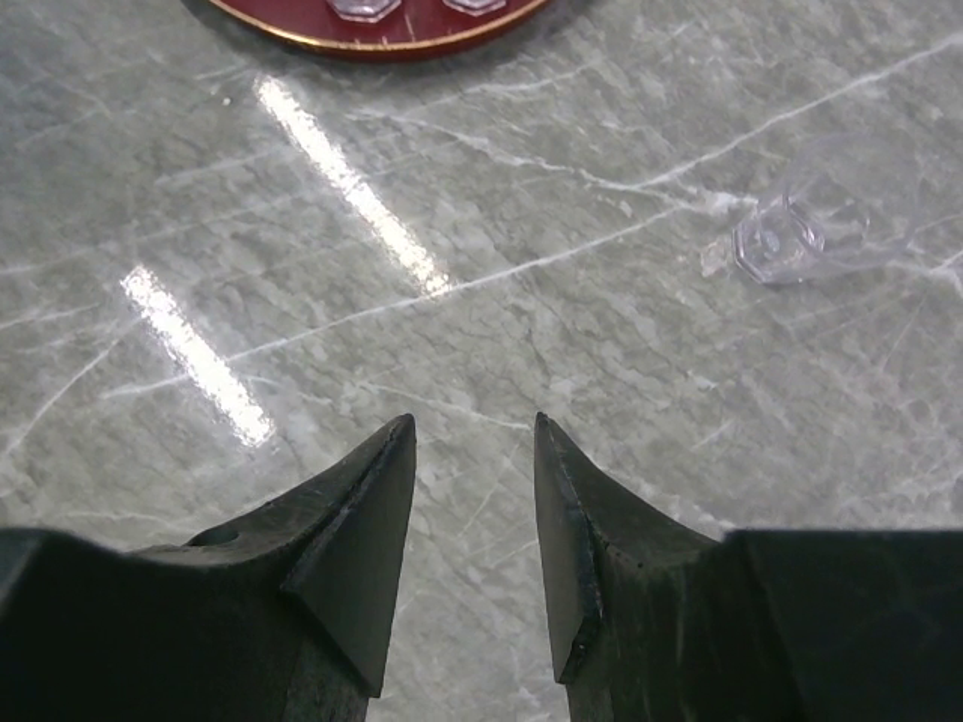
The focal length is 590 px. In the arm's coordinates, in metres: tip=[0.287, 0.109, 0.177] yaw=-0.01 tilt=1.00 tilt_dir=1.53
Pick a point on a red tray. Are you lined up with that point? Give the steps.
Red tray: pixel (423, 29)
Going straight down, the gripper lands at: (471, 432)
Gap right in the picture: about -0.028 m
Gap up in the picture: about 0.226 m
Picture right, in the arm's axes = (cos(yaw), sin(yaw)) = (cos(-0.01), sin(-0.01)) = (1.000, -0.010)
Picture up, in the arm's axes = (-sin(yaw), cos(yaw)) = (0.010, 1.000)
Move = gap right * picture right + gap up * picture up = -0.028 * (1.000, -0.010) + 0.226 * (0.010, 1.000) = (-0.026, 0.226) m
Target = tip + move = (0.287, 0.109) + (-0.026, 0.226) = (0.261, 0.335) m
Length of the move = sqrt((-0.026)^2 + 0.226^2) = 0.227 m
Lined up (within 0.02 m)? 0.227 >= 0.02, so no
